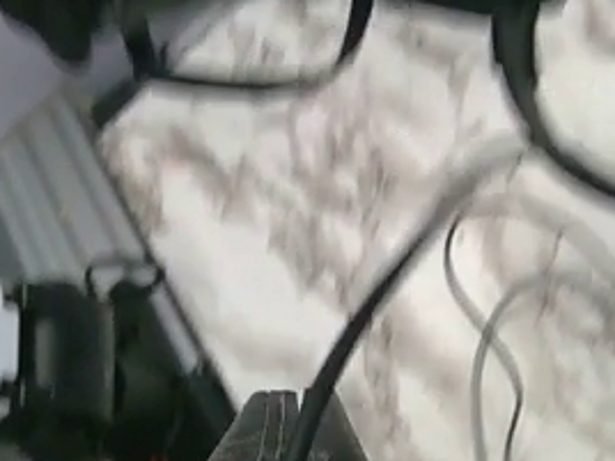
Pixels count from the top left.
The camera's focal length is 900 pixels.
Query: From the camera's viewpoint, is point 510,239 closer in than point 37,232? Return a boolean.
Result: true
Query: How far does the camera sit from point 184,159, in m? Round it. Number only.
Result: 0.64
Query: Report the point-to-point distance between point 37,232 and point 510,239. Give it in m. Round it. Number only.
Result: 0.36
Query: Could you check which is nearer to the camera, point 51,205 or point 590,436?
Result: point 590,436
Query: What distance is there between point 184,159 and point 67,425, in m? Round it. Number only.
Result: 0.24
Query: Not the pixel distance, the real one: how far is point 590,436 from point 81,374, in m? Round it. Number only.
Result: 0.26
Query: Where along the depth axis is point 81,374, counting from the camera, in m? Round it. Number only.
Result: 0.45
